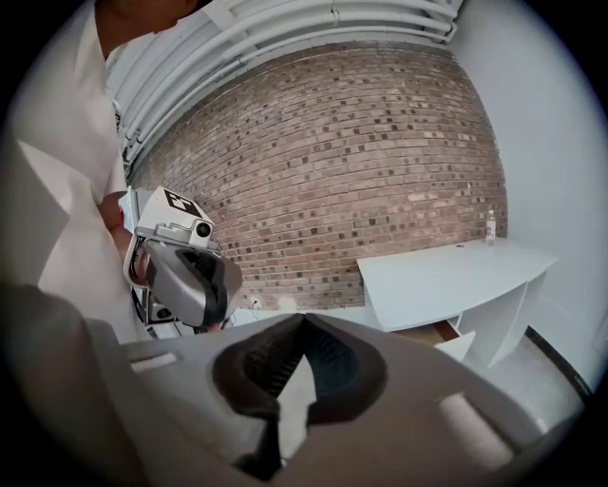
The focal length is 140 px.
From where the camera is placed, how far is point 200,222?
144 mm

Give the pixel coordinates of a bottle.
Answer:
(490,228)

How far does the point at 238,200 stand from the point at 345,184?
2.652ft

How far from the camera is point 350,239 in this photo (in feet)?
3.092

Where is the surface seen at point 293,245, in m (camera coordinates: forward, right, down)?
(1.040, -0.084, 0.027)

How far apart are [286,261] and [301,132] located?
3.075ft

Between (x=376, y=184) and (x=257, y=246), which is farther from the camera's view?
(x=257, y=246)

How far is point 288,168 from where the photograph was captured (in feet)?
3.071

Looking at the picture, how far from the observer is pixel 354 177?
2.806 feet

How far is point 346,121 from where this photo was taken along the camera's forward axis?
0.786 meters

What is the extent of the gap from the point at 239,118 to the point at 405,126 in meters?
1.271

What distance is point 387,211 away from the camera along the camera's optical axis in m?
0.853

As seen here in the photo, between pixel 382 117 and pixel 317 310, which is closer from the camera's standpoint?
pixel 382 117

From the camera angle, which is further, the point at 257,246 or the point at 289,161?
the point at 257,246

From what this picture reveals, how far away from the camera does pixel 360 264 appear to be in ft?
2.813

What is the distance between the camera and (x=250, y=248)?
1.126 meters

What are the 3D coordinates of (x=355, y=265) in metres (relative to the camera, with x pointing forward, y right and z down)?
(0.971, 0.358, 0.166)

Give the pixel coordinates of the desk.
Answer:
[446,276]

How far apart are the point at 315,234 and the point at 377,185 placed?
1.719ft
